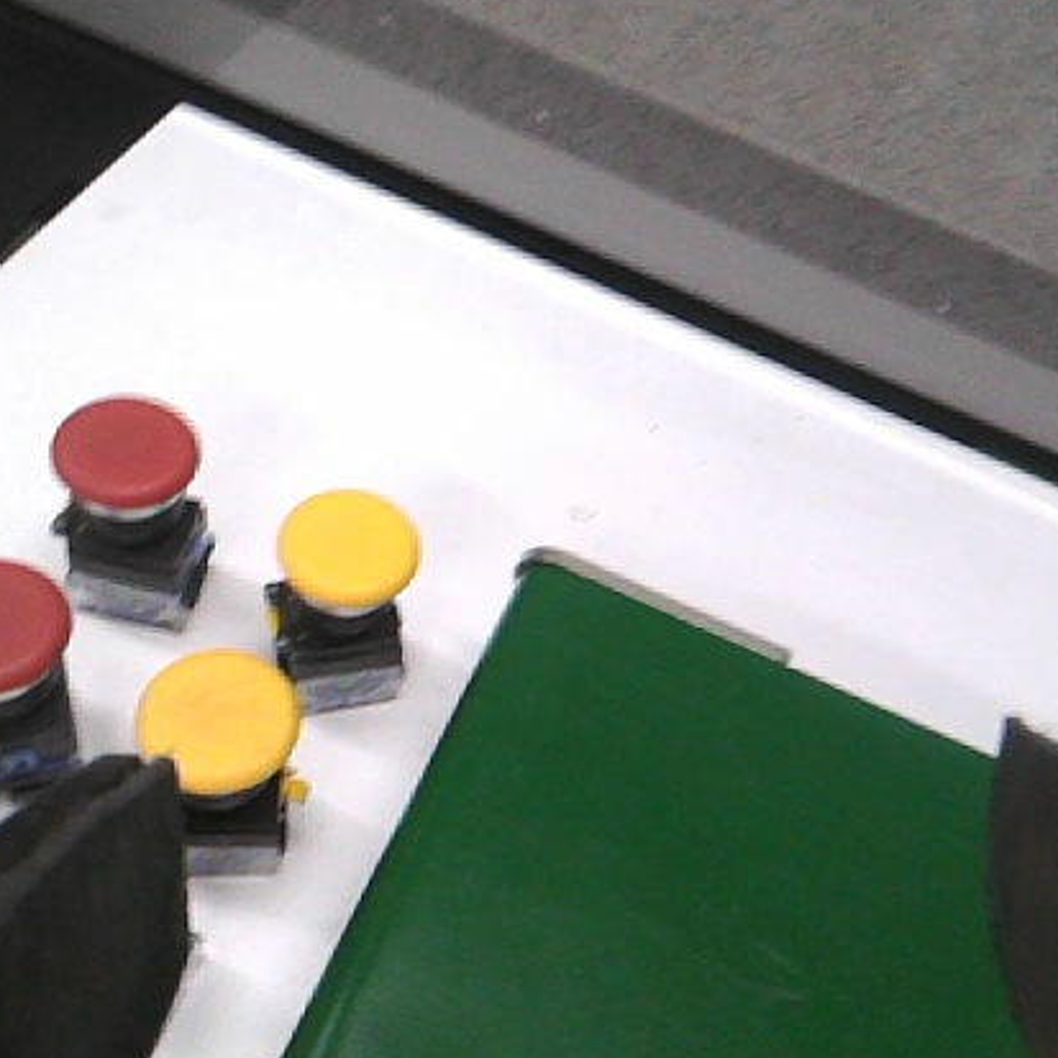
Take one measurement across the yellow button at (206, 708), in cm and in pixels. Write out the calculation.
Actual size: about 3.7 cm
Endpoints: (163, 671), (277, 770)
Size in the image = sqrt((277 - 163)^2 + (770 - 671)^2) = 151 px
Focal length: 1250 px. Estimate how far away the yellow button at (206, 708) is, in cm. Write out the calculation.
Depth = focal length * actual size / size in the image = 1250 * 3.7 / 151 = 30.6 cm
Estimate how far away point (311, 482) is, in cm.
43.7
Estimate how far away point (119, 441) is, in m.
0.341
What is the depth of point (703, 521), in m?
0.467
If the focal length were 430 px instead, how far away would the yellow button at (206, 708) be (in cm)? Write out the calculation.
Depth = focal length * actual size / size in the image = 430 * 3.7 / 151 = 10.5 cm
